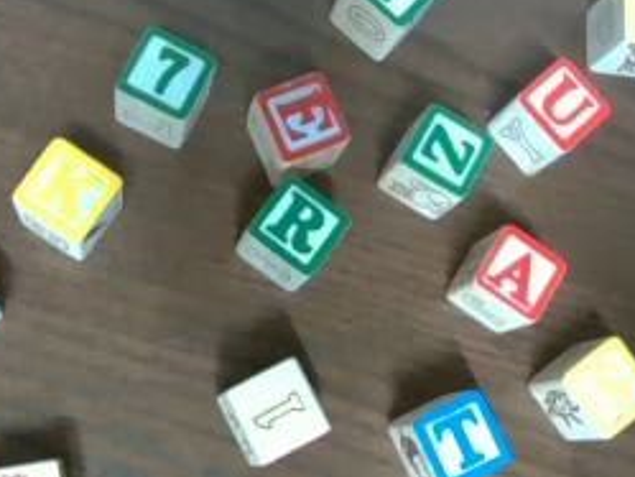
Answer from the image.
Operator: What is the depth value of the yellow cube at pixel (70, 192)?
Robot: About 304 millimeters
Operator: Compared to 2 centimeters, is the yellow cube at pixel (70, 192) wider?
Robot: Yes
